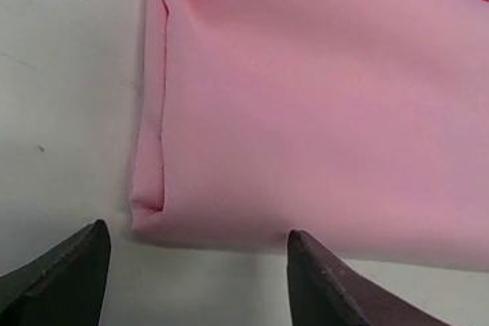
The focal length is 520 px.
[INFO] end effector tip to the pink cloth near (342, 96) distance: 2.8 in
